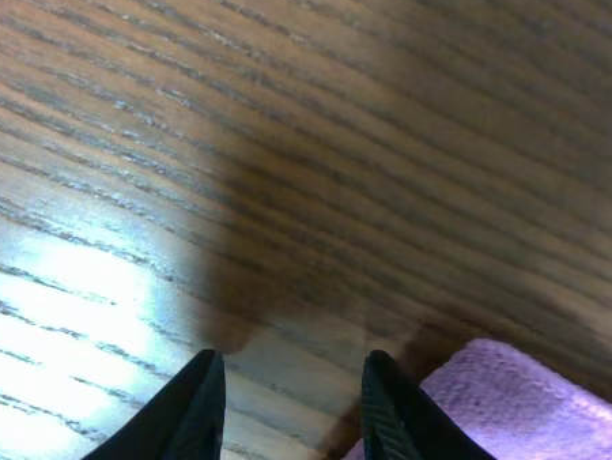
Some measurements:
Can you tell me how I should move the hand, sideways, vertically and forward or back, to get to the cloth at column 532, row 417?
Right by 5.9 centimetres, then down by 1.7 centimetres, then forward by 0.2 centimetres
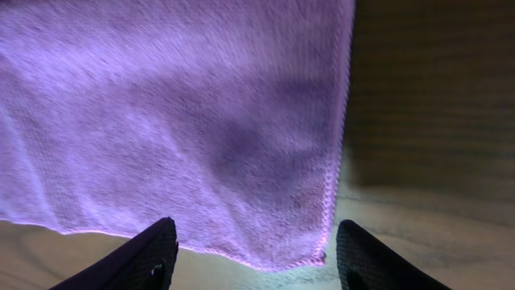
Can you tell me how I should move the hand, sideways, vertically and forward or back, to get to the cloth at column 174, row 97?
Left by 3.8 centimetres, then up by 4.0 centimetres, then forward by 4.8 centimetres
